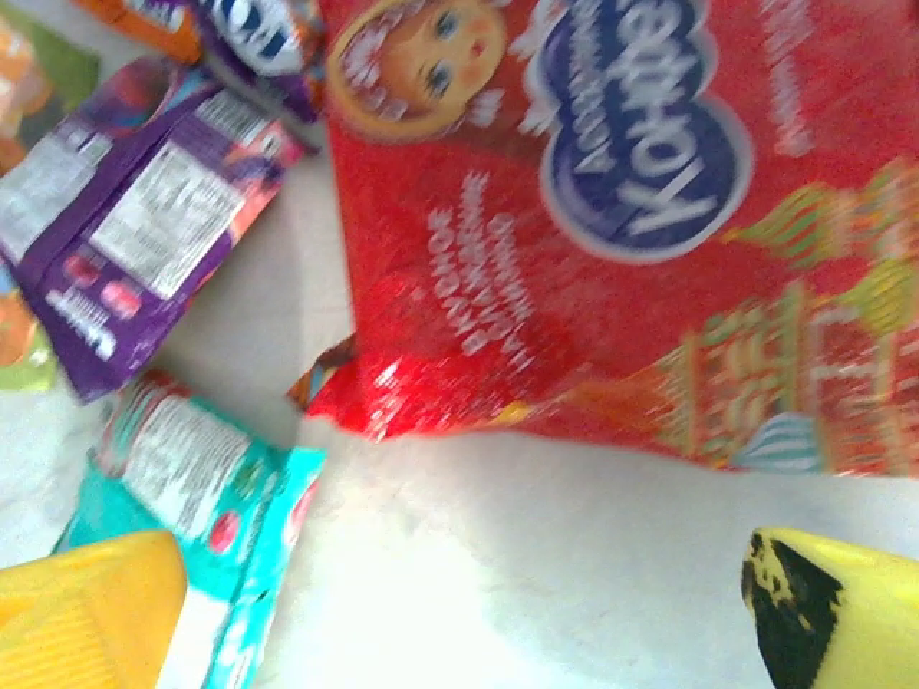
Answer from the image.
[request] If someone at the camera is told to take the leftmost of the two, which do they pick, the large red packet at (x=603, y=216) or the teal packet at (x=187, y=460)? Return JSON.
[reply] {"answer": "the teal packet"}
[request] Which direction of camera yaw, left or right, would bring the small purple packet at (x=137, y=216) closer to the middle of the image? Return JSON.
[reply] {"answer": "left"}
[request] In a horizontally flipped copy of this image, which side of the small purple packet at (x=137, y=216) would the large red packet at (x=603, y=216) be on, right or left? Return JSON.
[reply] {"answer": "left"}
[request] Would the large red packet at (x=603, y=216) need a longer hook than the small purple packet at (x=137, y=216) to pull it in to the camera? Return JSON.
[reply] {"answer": "no"}
